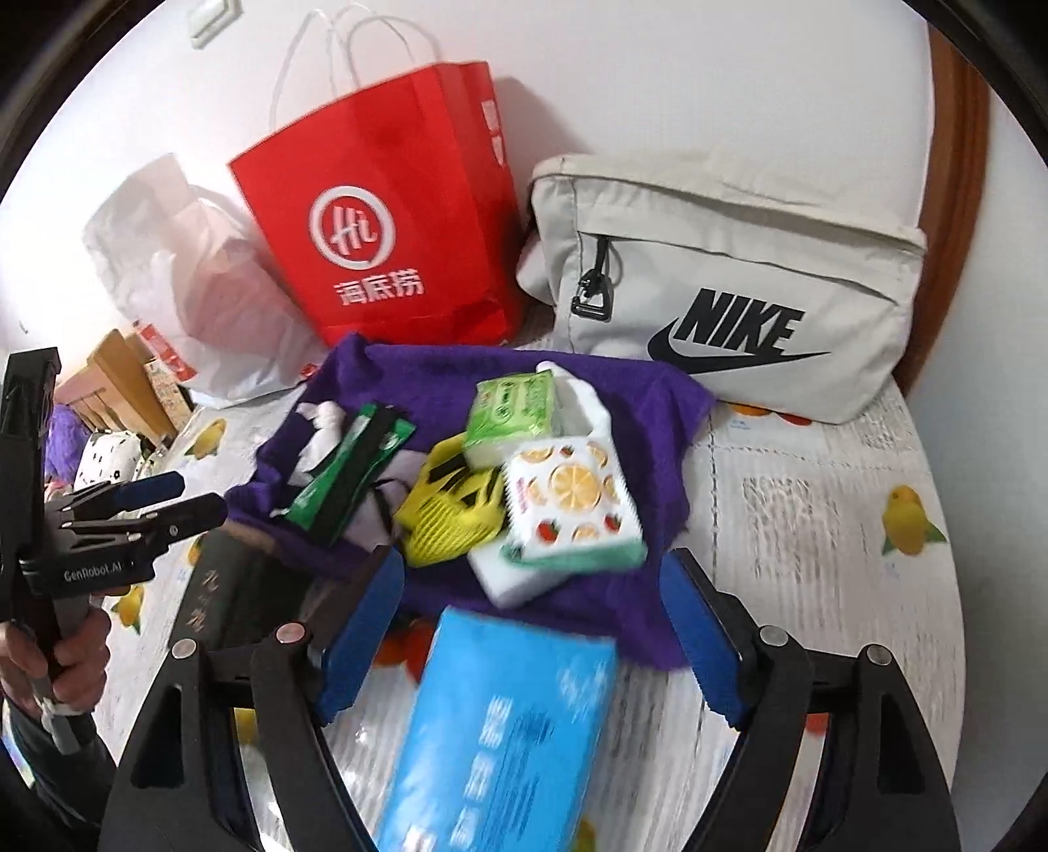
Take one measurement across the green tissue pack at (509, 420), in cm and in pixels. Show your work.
True span ≈ 5.4 cm
Edges: (467, 425), (556, 415)
Span in the image = √((556 − 467)² + (425 − 415)²) = 90 px
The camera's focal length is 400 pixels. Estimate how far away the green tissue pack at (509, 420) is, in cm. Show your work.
Distance from the camera = focal length × true span / span in the image = 400 × 5.4 / 90 = 24.0 cm
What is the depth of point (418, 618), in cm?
24.1
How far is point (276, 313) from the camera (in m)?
0.369
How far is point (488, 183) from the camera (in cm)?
28.4
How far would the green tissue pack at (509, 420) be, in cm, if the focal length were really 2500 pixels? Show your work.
Distance from the camera = focal length × true span / span in the image = 2500 × 5.4 / 90 = 150.0 cm
